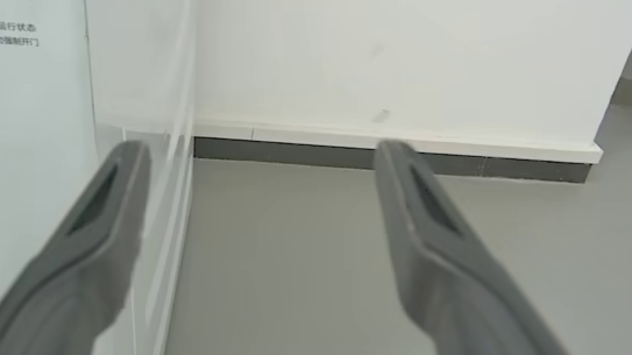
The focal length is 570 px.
What's the straight distance from the spot at pixel <511, 99> over to the spot at pixel <427, 256> in cm? -> 93.6 cm.
Is the spot at pixel <427, 256> or the spot at pixel <511, 99> the nearer one? -> The spot at pixel <427, 256>.
the depth at the spot at pixel <296, 37> in cm? -> 88.9 cm.
Camera-to-spot at pixel <272, 128> range in cm? -> 97.3 cm.
how far away is the spot at pixel <29, 191> from the camera in this shot
In cm, please. -> 27.8 cm.
So how far away from us is the spot at pixel <58, 43> in this picture in cm? -> 23.3 cm.
Give me the range from the camera to the spot at pixel <469, 346>. In cm, please. -> 8.0 cm.
What's the spatial distance between the spot at pixel <469, 346> and the spot at pixel <29, 191> in cm? -> 25.8 cm.
